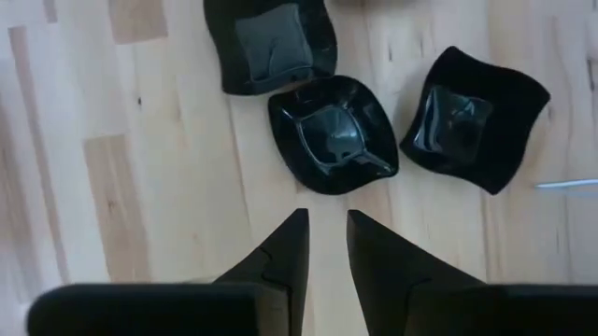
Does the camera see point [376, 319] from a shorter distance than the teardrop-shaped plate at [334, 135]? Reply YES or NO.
YES
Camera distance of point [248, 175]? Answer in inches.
10.3 in
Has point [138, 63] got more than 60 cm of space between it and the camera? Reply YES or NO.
NO
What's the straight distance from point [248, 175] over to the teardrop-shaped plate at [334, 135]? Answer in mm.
80 mm
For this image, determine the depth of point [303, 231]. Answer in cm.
8.6 cm
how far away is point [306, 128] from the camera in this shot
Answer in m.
0.241 m
